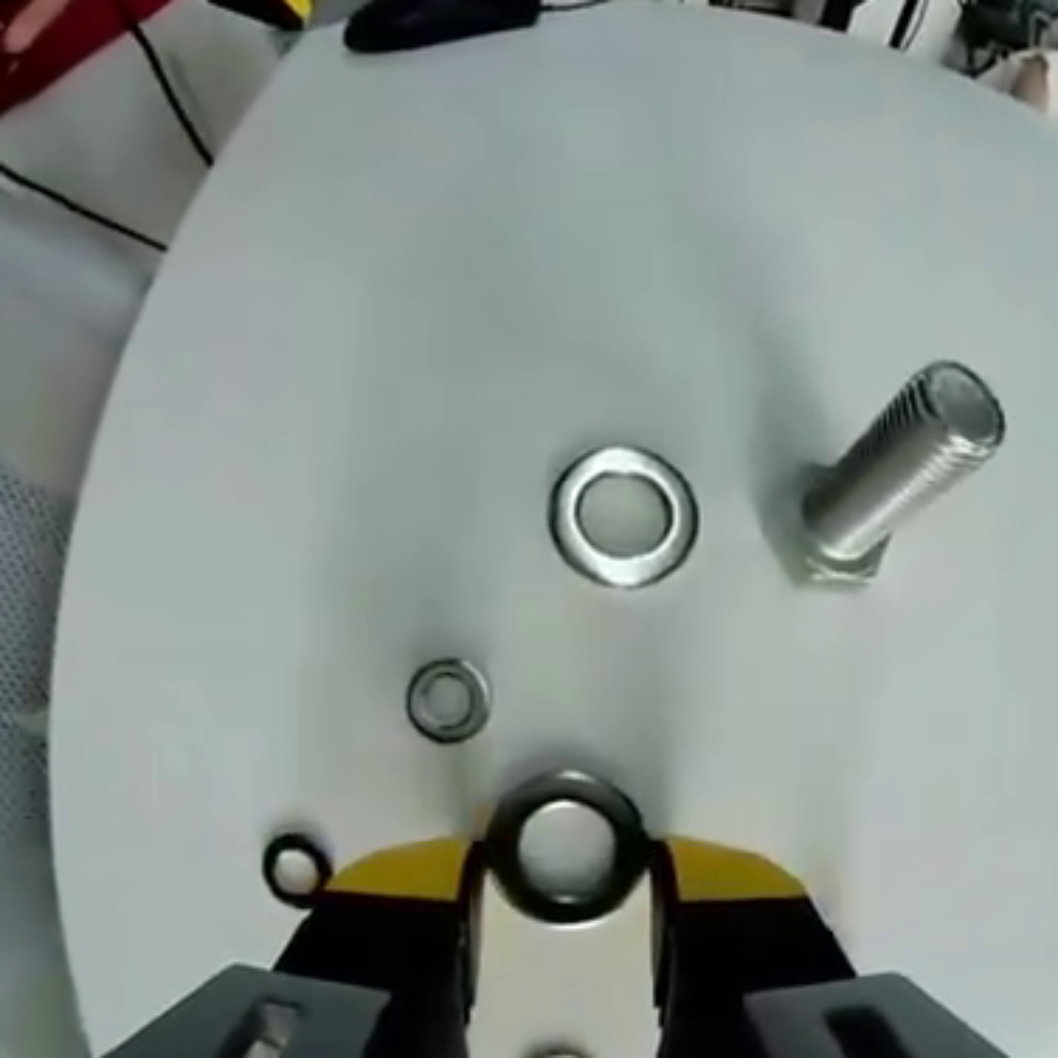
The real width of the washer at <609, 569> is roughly 35 mm.
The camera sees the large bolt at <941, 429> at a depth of 77 mm.
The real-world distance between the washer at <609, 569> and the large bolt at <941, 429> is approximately 81 mm.
